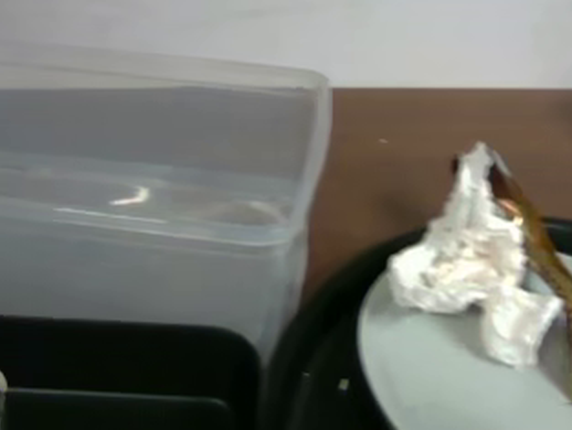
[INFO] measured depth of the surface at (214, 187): 18 inches
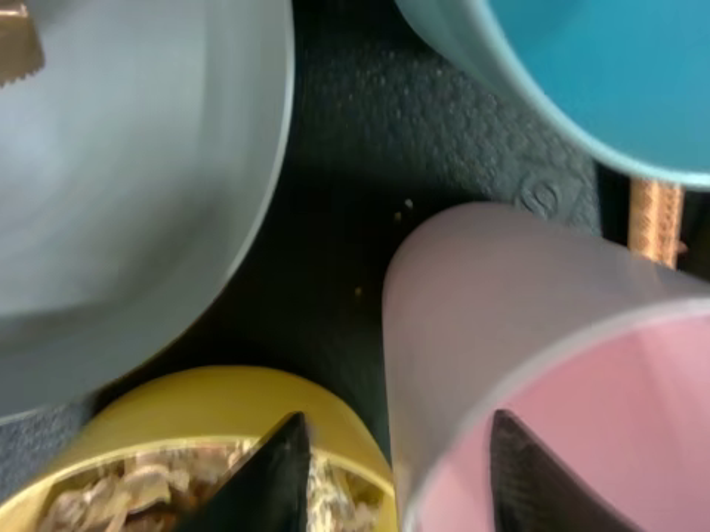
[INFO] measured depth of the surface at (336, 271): 6 inches
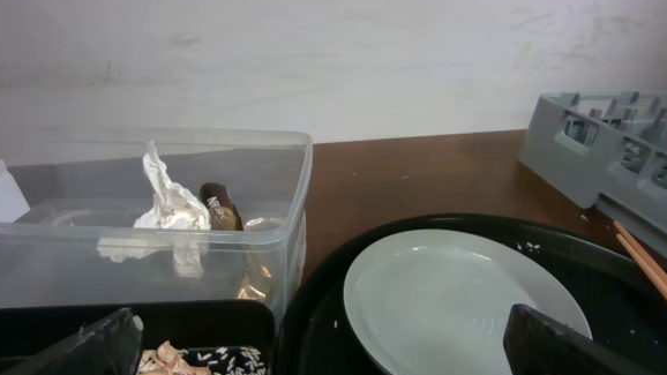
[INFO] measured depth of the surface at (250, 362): 11 inches
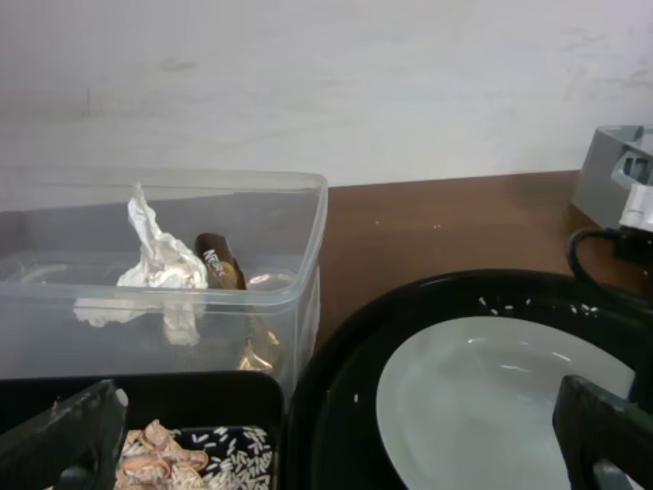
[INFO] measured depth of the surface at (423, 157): 25 inches
